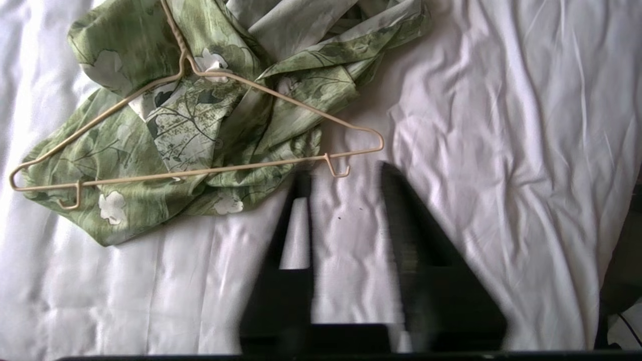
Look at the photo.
range to the shirt @ x=225, y=101:
32 centimeters
